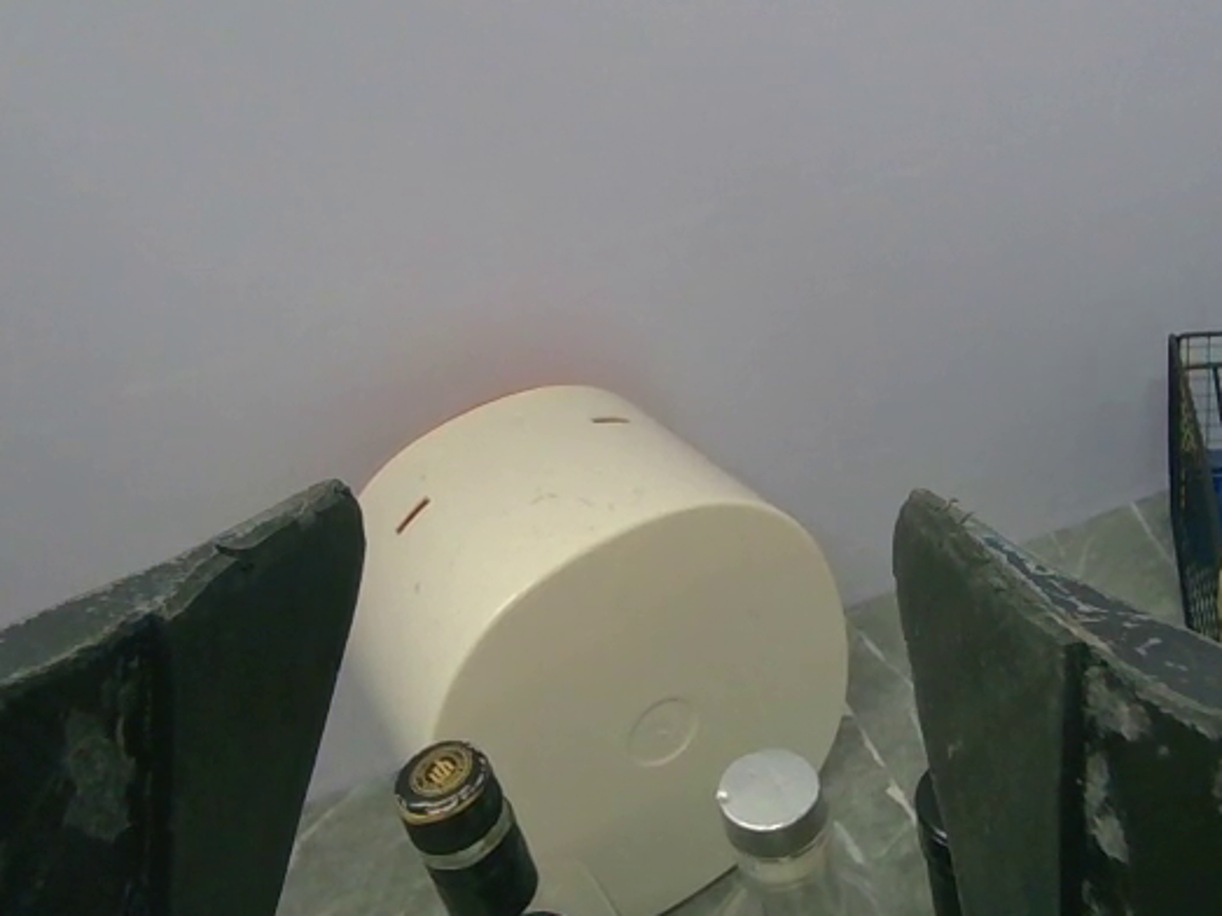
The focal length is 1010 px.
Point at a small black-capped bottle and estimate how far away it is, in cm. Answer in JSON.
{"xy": [459, 816], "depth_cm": 28.2}
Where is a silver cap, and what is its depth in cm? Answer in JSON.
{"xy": [767, 790], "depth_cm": 31.3}
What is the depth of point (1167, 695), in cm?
7.6
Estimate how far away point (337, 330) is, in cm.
57.7
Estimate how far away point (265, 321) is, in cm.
56.5
